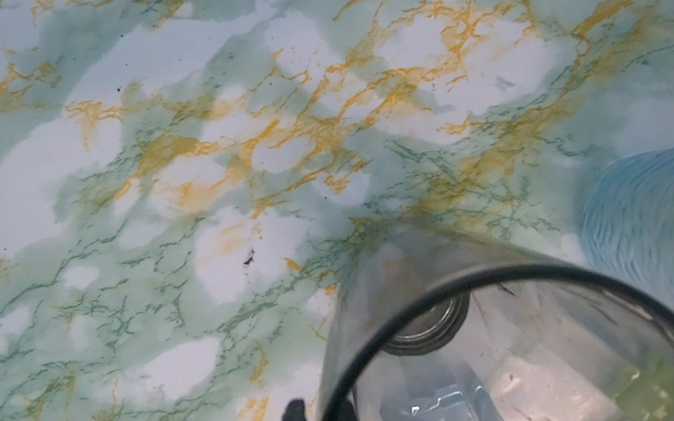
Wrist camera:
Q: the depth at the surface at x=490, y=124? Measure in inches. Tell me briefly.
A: Depth: 8.6 in.
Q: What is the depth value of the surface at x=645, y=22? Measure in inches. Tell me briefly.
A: Roughly 8.5 in from the viewpoint.
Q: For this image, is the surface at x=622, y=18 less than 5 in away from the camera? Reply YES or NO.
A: NO
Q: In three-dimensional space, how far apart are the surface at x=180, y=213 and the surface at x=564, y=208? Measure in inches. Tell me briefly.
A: 7.4 in or so.
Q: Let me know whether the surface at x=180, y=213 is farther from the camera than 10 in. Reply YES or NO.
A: NO
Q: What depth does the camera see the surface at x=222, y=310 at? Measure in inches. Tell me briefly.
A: About 8.9 in.
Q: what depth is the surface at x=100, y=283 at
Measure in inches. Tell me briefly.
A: 8.8 in from the camera.
